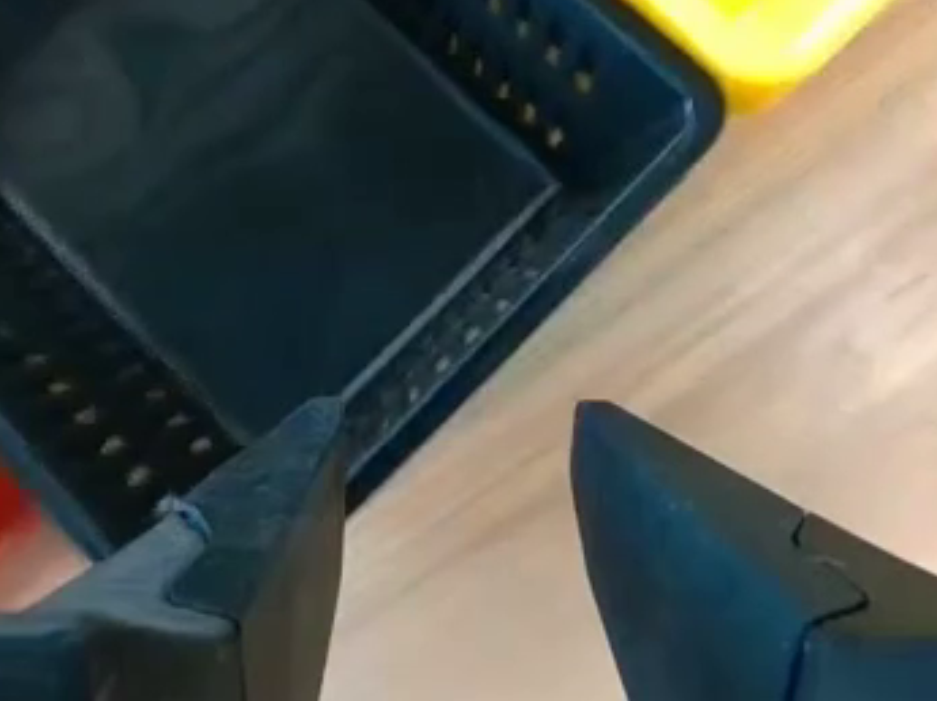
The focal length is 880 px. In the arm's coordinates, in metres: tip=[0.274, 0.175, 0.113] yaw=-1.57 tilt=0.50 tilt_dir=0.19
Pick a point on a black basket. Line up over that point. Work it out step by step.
Black basket: at (202, 150)
Spot straight below the gripper: (484, 431)
Offset right in the picture ≈ -0.073 m
Offset up in the picture ≈ 0.073 m
Picture right, in the arm's axes = (cos(yaw), sin(yaw)) = (cos(-1.57), sin(-1.57)) = (0.001, -1.000)
Picture up, in the arm's axes = (-sin(yaw), cos(yaw)) = (1.000, 0.001)
Move = offset right × picture right + offset up × picture up = -0.073 × (0.001, -1.000) + 0.073 × (1.000, 0.001) = (0.073, 0.073) m
New position = tip + move = (0.274, 0.175) + (0.073, 0.073) = (0.347, 0.248) m
Length of the move = √(0.073² + 0.073²) = 0.103 m
Lined up before moving (within 0.02 m)? 0.103 ≥ 0.02, so no
